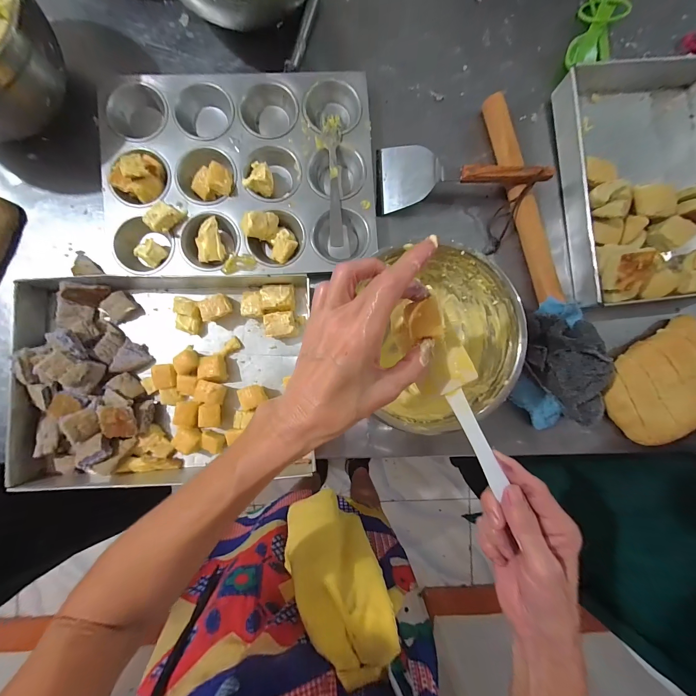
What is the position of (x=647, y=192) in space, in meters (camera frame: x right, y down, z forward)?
(0.387, -0.201, 0.399)

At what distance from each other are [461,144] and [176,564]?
0.55 meters

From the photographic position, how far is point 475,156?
427 mm

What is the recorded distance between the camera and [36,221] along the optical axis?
1.290ft

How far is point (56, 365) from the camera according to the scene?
341 millimetres

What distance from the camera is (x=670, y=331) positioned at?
0.40 m

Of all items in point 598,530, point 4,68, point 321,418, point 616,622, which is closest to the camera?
point 321,418

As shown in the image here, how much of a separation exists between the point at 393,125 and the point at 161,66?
31.6cm

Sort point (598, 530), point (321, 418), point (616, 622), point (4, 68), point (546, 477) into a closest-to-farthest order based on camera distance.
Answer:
1. point (321, 418)
2. point (4, 68)
3. point (616, 622)
4. point (598, 530)
5. point (546, 477)

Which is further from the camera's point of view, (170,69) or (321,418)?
(170,69)

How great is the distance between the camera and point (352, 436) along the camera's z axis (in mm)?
405

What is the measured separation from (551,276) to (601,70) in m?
0.30

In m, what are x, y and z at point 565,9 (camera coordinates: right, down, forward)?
(0.313, -0.487, 0.444)

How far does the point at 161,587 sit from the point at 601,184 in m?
0.60

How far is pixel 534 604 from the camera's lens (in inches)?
8.96

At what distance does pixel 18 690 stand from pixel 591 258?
60.2cm

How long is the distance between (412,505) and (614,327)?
91.4 cm

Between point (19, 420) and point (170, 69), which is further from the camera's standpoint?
point (170, 69)

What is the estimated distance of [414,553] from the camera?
3.681ft

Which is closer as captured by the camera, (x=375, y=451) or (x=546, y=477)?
(x=375, y=451)

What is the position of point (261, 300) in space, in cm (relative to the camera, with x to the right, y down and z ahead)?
(-10.6, -5.8, 37.8)

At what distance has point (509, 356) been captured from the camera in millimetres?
326

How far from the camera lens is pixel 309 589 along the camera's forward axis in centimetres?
36.7
